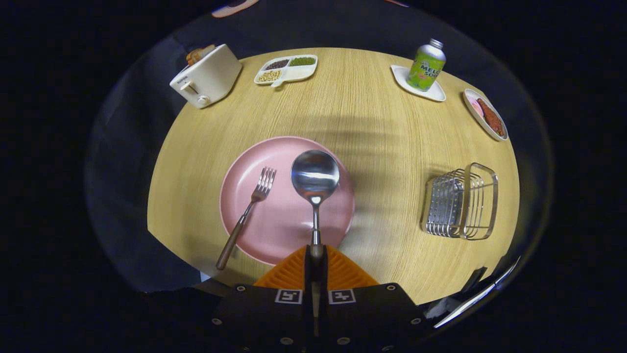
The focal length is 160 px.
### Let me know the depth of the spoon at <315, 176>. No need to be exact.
about 15 cm

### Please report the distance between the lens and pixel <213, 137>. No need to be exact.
about 30 cm

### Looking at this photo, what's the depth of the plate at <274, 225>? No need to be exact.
about 24 cm

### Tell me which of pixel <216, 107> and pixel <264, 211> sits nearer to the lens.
pixel <264, 211>

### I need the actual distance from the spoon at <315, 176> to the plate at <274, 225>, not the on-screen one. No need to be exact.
about 14 cm

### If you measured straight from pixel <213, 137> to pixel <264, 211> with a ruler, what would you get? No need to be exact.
about 24 cm

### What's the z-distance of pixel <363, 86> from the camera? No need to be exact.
about 28 cm

